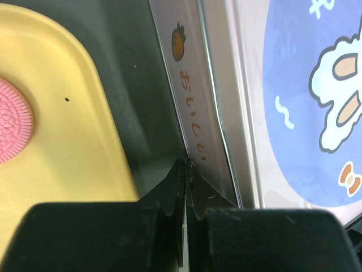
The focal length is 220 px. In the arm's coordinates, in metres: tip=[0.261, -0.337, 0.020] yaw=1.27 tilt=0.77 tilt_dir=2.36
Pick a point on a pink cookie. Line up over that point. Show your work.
Pink cookie: pixel (11, 121)
Where the gripper would land: (181, 161)
Gap right in the picture ≈ -0.091 m
Gap up in the picture ≈ 0.036 m
Picture right, in the arm's axes = (cos(yaw), sin(yaw)) = (cos(1.27), sin(1.27)) = (0.296, 0.955)
Picture up, in the arm's axes = (-sin(yaw), cos(yaw)) = (-0.955, 0.296)
Move = gap right × picture right + gap up × picture up = -0.091 × (0.296, 0.955) + 0.036 × (-0.955, 0.296) = (-0.061, -0.076) m
New position = tip + move = (0.261, -0.337) + (-0.061, -0.076) = (0.200, -0.413) m
Length of the move = √((-0.061)² + (-0.076)²) = 0.097 m
Lined up before moving (within 0.02 m)? 0.097 ≥ 0.02, so no
